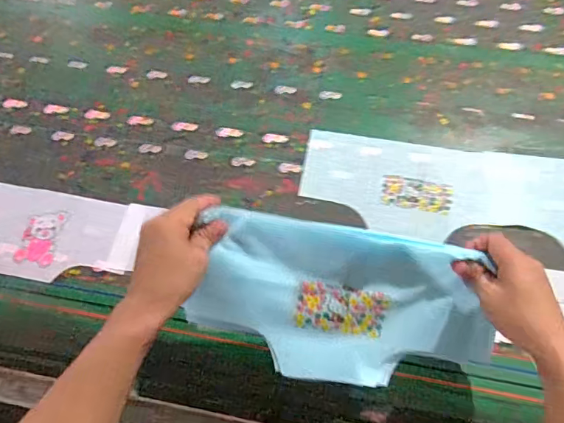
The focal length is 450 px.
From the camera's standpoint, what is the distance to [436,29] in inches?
31.76

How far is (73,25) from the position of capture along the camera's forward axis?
2.847ft

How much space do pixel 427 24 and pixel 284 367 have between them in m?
0.653

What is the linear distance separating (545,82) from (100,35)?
0.795 metres

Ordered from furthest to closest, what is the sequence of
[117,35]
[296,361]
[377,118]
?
[117,35], [377,118], [296,361]

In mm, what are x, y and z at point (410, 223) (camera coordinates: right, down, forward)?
(185, 17, 647)

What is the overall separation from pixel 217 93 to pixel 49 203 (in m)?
0.320

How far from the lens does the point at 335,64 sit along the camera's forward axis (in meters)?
0.781

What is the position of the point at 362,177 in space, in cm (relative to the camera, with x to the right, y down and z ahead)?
(12.0, -5.1, 67.4)

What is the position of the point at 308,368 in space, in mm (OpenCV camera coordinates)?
(29, 173, 496)

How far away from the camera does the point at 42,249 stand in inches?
25.86

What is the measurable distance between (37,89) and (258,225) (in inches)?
22.01

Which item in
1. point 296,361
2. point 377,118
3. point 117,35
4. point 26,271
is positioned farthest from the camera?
point 117,35

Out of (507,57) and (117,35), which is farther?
(117,35)

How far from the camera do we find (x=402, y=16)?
821 mm

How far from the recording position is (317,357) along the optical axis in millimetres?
498

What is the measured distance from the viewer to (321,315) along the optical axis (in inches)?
19.57

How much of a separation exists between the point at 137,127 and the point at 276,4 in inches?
14.01

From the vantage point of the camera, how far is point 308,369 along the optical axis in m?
0.496

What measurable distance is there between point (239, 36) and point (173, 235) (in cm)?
53.7

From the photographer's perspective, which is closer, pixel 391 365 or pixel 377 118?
pixel 391 365

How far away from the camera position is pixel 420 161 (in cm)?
68.4

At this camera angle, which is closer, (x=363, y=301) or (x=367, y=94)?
(x=363, y=301)
